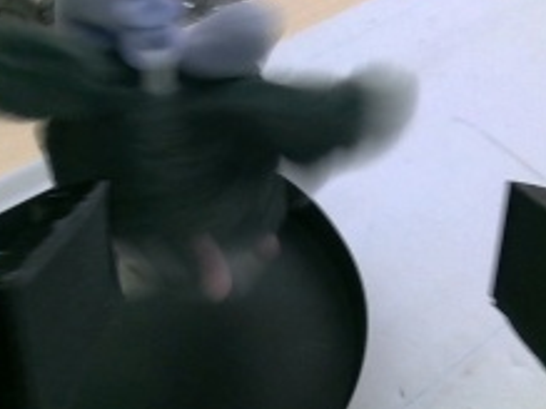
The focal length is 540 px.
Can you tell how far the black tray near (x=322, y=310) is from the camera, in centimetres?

23.5 centimetres

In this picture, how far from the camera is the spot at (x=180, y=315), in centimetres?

23.8 centimetres

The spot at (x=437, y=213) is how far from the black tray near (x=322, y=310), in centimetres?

7.8 centimetres

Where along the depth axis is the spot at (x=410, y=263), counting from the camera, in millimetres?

250 millimetres

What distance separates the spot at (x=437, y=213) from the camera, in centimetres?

26.5 centimetres

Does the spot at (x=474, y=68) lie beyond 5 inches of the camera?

Yes

